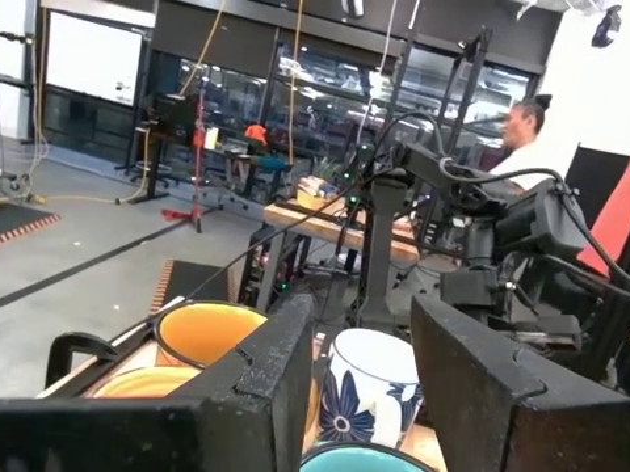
The z-distance from the camera to the spot at (538, 24) is 4.4m.
The z-distance from the camera to the spot at (100, 300) is 2.5m.
The z-distance from the camera to the spot at (243, 68) is 4.7m.
The z-distance from the camera to the spot at (25, 334) is 2.1m.
